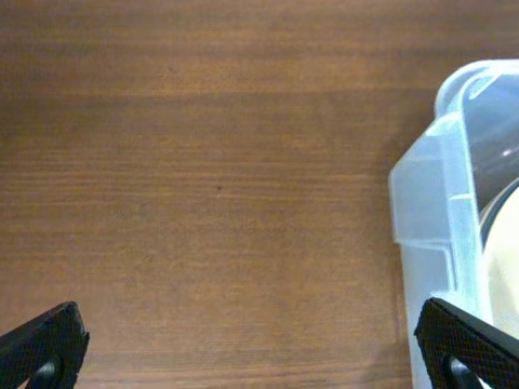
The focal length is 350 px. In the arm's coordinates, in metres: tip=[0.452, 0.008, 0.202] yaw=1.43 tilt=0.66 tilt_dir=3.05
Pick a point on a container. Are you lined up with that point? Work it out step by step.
Container: at (517, 107)
Where the gripper would land, going straight down: (262, 285)
Gap right in the image ≈ 0.165 m
Gap up in the image ≈ 0.116 m
Image right, in the arm's axes = (cos(yaw), sin(yaw)) = (cos(1.43), sin(1.43)) = (0.140, 0.990)
Image up, in the arm's axes = (-sin(yaw), cos(yaw)) = (-0.990, 0.140)
Move = gap right × image right + gap up × image up = 0.165 × (0.140, 0.990) + 0.116 × (-0.990, 0.140) = (-0.092, 0.180) m
Goal = tip + move = (0.452, 0.008) + (-0.092, 0.180) = (0.360, 0.188) m
Length of the move = √((-0.092)² + 0.180²) = 0.202 m
Lined up (within 0.02 m)? 0.202 ≥ 0.02, so no
